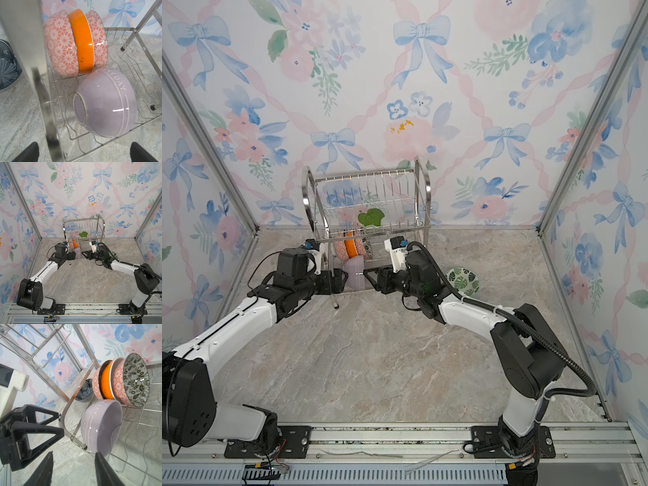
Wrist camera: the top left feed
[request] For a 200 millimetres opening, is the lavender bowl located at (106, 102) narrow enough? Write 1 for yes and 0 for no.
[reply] 1
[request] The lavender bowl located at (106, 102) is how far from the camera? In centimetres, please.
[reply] I'd estimate 13.4 centimetres.
